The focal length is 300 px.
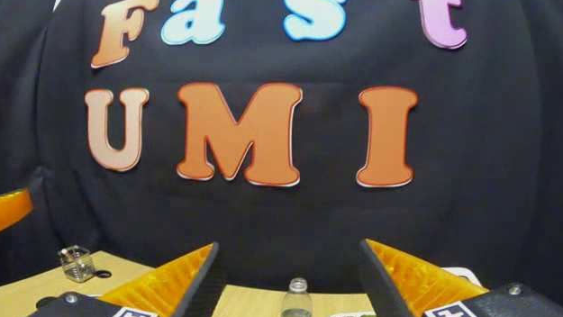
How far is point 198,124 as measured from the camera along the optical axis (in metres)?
0.72

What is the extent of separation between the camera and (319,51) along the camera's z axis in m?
0.66

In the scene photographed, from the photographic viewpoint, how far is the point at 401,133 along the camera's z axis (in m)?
0.66

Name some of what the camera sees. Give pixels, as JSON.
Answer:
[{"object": "wire holder", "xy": [76, 263]}, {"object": "clear bottle", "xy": [295, 312]}]

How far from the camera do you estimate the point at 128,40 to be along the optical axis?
0.73m

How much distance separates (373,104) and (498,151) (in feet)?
1.25

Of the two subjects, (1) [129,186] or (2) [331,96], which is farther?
(1) [129,186]

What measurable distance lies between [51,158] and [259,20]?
0.89m

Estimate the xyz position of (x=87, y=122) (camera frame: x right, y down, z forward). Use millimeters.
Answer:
(-619, -108, 763)

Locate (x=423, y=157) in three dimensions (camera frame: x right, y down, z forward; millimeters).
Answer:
(352, 5, 654)

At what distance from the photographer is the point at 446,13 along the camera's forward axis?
586 mm

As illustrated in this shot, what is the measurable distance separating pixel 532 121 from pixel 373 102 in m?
0.48

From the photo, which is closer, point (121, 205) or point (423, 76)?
point (423, 76)

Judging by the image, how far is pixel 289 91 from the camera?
680mm

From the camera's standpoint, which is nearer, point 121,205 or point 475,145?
point 475,145

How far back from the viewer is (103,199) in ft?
2.61

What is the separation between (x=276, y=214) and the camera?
0.73 metres

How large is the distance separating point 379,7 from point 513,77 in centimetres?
43.3
